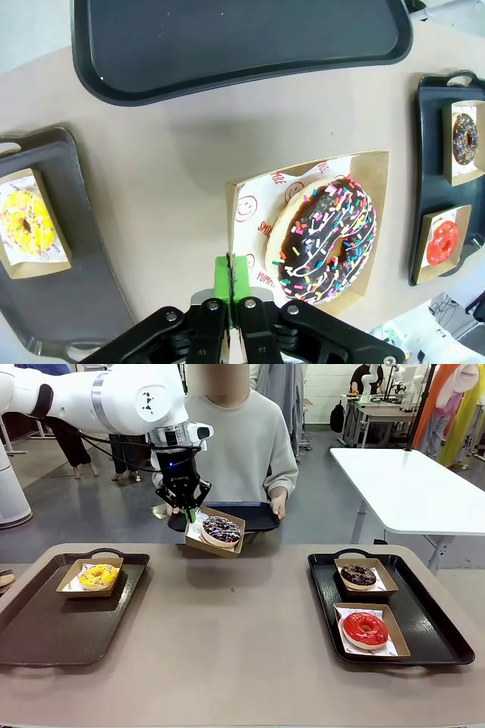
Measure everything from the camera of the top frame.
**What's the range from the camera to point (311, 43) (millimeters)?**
Its depth is about 315 millimeters.

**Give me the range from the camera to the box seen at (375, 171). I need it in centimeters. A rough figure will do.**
I'd estimate 18 centimeters.

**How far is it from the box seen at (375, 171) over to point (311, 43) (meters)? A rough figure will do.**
Estimated: 0.22 meters.

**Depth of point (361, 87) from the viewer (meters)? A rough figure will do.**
0.35 meters from the camera.

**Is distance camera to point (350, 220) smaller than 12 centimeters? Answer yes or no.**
No

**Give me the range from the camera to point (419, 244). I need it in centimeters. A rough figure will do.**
Point (419, 244) sits about 42 centimeters away.

